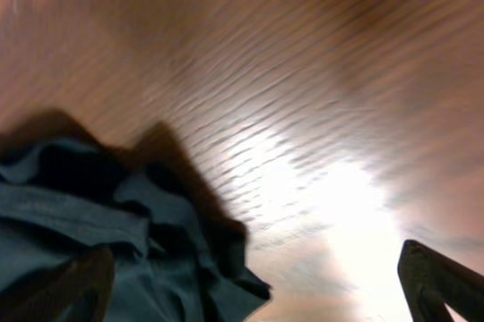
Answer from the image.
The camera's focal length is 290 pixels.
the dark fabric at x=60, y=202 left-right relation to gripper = left
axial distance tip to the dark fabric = 5.8 cm
